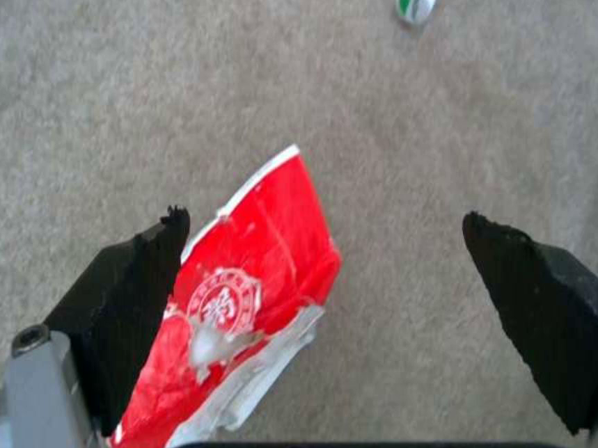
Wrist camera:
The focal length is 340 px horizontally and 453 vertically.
Depth order question: does the surface at 229,218 come after the surface at 411,311 going away from the camera?
=> No
How far into the scene is the red wrapper seen at 244,299, counting from the camera? (Unit: mm)
=> 188
Taking 400 mm as the threshold, is the surface at 393,369 beyond it from the camera?
=> No
